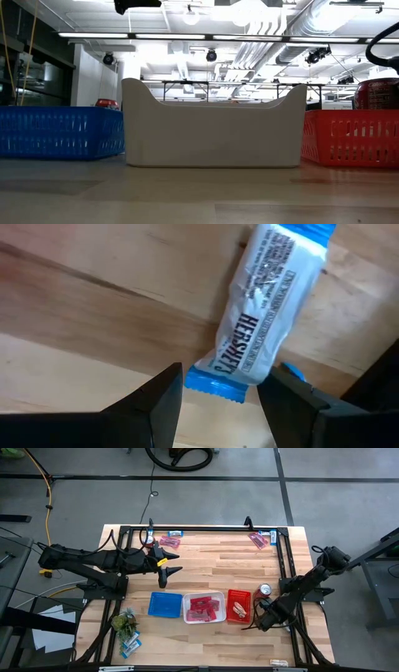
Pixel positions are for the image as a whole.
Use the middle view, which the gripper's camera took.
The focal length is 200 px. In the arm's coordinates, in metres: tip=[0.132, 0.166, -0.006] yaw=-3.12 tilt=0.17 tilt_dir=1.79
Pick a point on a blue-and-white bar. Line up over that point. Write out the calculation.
Blue-and-white bar: pixel (265, 305)
Spot straight below the gripper: (223, 370)
Error right in the picture ≈ 0.013 m
Error up in the picture ≈ 0.043 m
Picture right, in the arm's axes = (cos(yaw), sin(yaw)) = (cos(-3.12), sin(-3.12)) = (-1.000, -0.022)
Picture up, in the arm's axes = (-sin(yaw), cos(yaw)) = (0.022, -1.000)
Move = error right * picture right + error up * picture up = 0.013 * (-1.000, -0.022) + 0.043 * (0.022, -1.000) = (-0.012, -0.043) m
Target = tip + move = (0.132, 0.166) + (-0.012, -0.043) = (0.120, 0.123) m
Distance to move = sqrt((-0.012)^2 + (-0.043)^2) = 0.045 m
Already lined up (within 0.02 m)? 0.045 >= 0.02, so no
